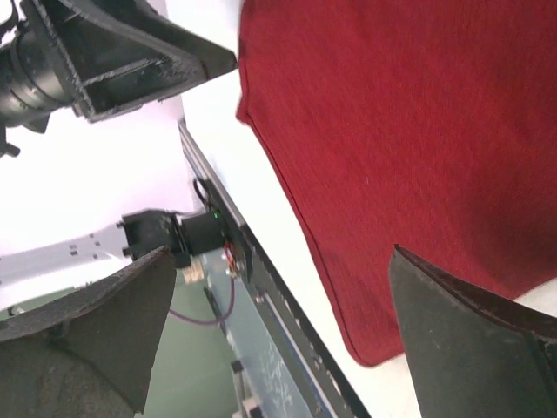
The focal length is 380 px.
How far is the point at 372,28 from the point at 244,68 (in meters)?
0.167

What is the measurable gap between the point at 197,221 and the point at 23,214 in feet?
1.455

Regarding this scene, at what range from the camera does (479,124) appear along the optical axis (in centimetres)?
13.0

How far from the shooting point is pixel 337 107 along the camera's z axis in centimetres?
21.4

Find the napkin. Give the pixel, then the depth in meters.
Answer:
(452,131), 0.142 meters

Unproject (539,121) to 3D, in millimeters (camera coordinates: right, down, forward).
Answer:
(79, -26, 111)

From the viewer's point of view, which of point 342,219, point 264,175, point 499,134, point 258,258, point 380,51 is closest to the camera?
point 499,134

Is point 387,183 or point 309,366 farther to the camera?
point 309,366

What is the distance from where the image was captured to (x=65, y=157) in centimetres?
73.9

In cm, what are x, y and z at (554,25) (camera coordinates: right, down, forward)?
(7.5, -5.0, 10.0)

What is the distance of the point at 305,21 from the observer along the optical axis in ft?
0.715

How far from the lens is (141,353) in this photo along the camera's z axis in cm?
11.4

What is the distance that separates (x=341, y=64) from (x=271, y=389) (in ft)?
1.895

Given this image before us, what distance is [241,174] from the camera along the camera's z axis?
1.492ft

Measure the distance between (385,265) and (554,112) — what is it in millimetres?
122

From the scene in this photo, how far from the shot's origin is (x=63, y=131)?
0.711 m

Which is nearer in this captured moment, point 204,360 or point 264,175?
point 264,175

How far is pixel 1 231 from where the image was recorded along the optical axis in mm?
763
